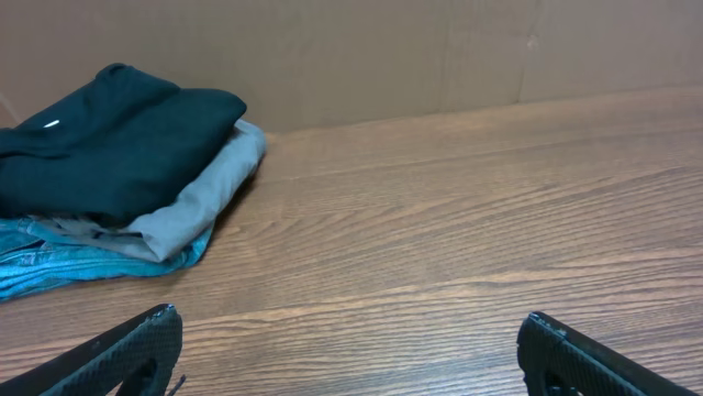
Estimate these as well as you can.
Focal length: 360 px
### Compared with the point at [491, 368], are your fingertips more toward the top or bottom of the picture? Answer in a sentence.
The fingertips are nearer the top of the picture than the point at [491, 368].

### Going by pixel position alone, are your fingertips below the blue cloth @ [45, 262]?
Yes.

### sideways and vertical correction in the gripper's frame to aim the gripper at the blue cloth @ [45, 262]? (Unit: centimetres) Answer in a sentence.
The sideways and vertical offset from the gripper's axis to the blue cloth @ [45, 262] is 29.0 centimeters left and 12.9 centimeters down.

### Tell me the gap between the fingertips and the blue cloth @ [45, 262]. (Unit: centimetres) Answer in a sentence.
The gap between the jaw tips and the blue cloth @ [45, 262] is about 37.6 centimeters.

